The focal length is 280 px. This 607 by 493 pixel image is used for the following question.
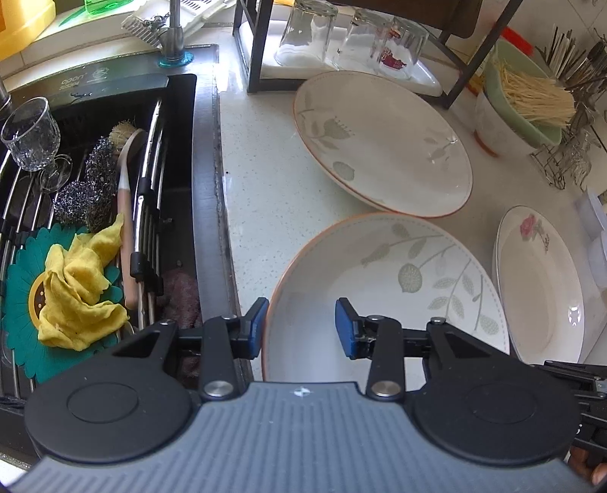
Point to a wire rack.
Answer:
(569, 151)

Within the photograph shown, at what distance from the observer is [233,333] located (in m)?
0.099

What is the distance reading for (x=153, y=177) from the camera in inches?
8.83

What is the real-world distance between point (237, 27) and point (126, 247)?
0.314 m

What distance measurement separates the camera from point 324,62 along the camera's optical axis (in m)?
0.306

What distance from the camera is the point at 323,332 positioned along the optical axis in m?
0.169

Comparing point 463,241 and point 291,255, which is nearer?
point 291,255

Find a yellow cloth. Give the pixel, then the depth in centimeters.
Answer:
(76, 296), 18.0 centimeters

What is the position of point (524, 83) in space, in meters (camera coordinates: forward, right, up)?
(0.243, 0.288, 0.202)

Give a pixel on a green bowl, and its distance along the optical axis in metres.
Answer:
[523,99], 0.246 metres

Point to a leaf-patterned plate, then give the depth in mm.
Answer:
(379, 288), 191 mm

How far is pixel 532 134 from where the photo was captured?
0.250m

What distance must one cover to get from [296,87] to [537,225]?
323 mm

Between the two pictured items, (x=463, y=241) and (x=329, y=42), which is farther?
(x=329, y=42)

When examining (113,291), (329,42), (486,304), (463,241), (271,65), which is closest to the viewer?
(486,304)

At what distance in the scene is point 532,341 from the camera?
0.688 ft

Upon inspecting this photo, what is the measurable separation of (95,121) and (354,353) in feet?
1.142

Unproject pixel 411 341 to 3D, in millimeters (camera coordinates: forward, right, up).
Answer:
(93, 39, -37)

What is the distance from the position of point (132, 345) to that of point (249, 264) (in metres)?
0.117

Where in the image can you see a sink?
(179, 231)

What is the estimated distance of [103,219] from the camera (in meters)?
0.237

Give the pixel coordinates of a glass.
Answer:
(30, 132)

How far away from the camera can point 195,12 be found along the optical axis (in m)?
0.266
